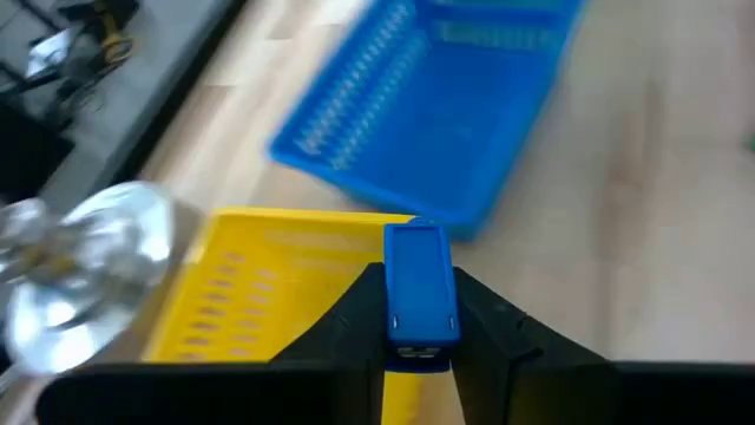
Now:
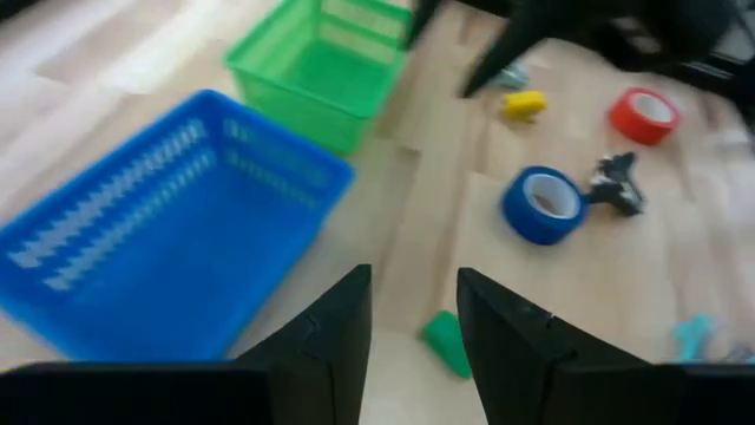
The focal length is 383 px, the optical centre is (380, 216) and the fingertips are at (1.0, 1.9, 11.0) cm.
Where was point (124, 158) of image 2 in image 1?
[346, 55]
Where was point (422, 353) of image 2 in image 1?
out of view
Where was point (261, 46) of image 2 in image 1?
out of view
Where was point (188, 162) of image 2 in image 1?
[402, 48]
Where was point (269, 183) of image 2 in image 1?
[489, 44]
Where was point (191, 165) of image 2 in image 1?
[407, 50]
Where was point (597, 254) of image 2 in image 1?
out of view
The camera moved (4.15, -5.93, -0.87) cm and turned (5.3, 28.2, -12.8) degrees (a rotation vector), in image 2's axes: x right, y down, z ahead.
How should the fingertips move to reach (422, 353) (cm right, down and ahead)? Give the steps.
In image 1: out of view, so can't triangulate
Depth: about 23.4 cm
Right of the camera = (x - centre x) * depth / focal length = (422 - 380) * 23.4 / 383 = 2.6 cm
Down from the camera = (y - centre y) * depth / focal length = (353 - 216) * 23.4 / 383 = 8.4 cm
Offset = (right, down, depth) - fingertips = (2.6, 8.4, 23.4) - (1.0, 1.9, 11.0) = (1.6, 6.5, 12.4) cm
Between the fingers? no
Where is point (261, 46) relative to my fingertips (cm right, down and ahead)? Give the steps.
In image 1: out of view, so can't triangulate
Depth: about 29.4 cm
Right of the camera = (x - centre x) * depth / focal length = (261 - 380) * 29.4 / 383 = -9.1 cm
Down from the camera = (y - centre y) * depth / focal length = (46 - 216) * 29.4 / 383 = -13.0 cm
Offset = (right, down, depth) - fingertips = (-9.1, -13.0, 29.4) - (1.0, 1.9, 11.0) = (-10.1, -14.9, 18.4) cm
Between the fingers? no
